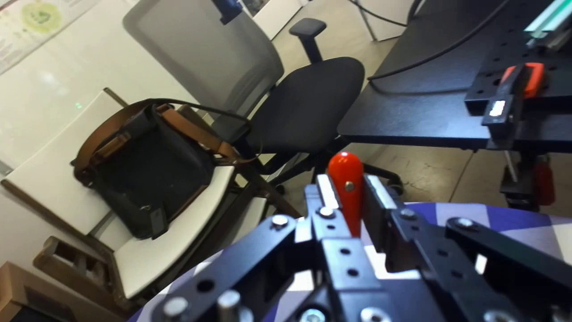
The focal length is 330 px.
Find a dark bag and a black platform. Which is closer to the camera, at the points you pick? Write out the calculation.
Dark bag: at (144, 163), depth ≈ 90.0 cm
Black platform: at (408, 111), depth ≈ 38.2 cm
Compare the depths: 38.2 < 90.0
Answer: black platform
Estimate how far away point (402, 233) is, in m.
0.11
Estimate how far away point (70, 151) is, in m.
0.94
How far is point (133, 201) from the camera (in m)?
0.94
